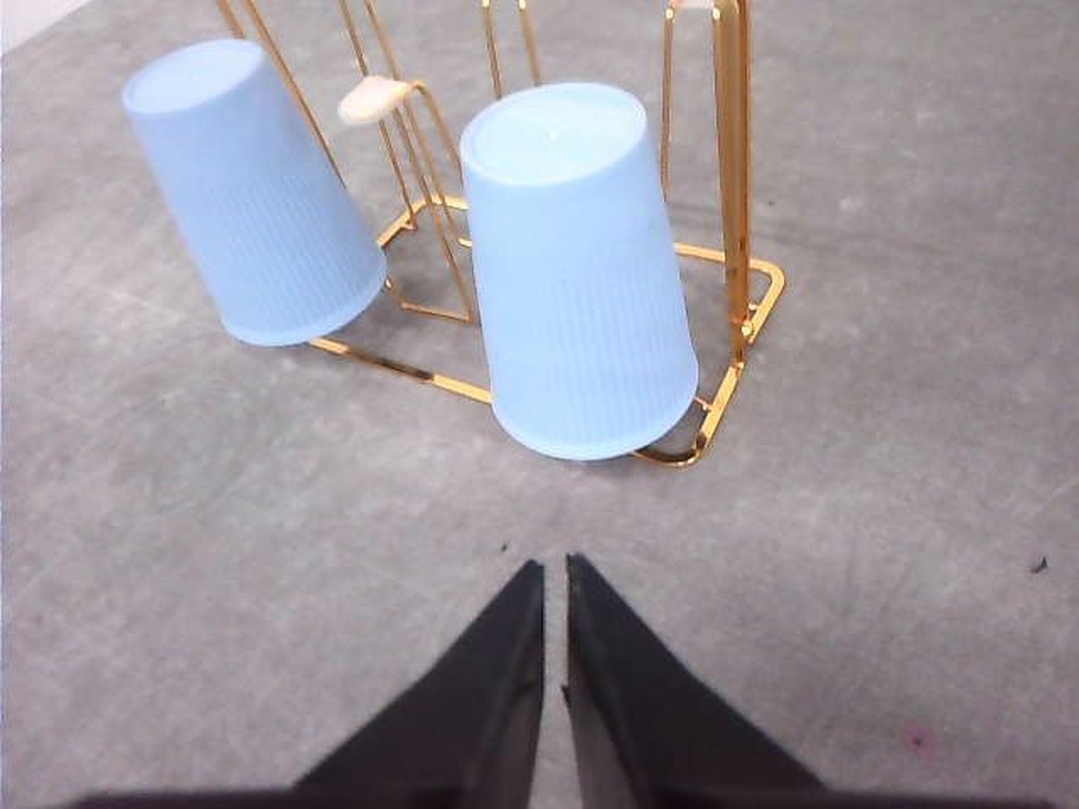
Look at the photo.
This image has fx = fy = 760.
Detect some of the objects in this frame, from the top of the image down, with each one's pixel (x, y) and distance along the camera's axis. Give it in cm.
1. gold wire cup rack: [391, 103]; 26.5 cm
2. light blue plastic cup: [282, 250]; 31.9 cm
3. light blue plastic cup: [590, 354]; 24.9 cm

